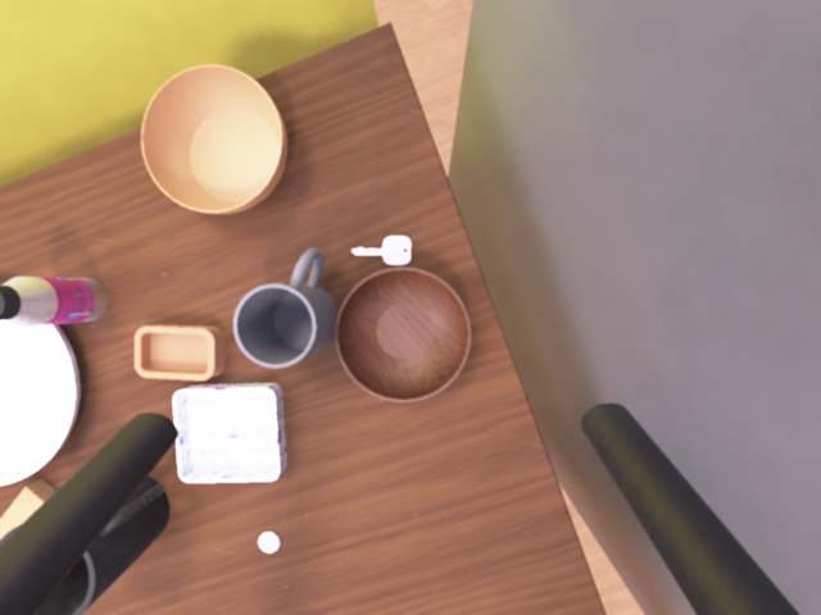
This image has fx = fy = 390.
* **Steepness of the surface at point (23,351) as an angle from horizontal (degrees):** 0 degrees
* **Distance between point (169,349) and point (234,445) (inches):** 5in
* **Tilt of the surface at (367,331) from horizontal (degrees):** 28 degrees
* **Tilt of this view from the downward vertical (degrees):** 4 degrees
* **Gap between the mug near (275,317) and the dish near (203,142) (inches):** 3in
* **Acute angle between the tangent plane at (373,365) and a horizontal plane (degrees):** 34 degrees
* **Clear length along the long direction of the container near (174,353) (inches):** 3in
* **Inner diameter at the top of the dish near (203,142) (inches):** 5in
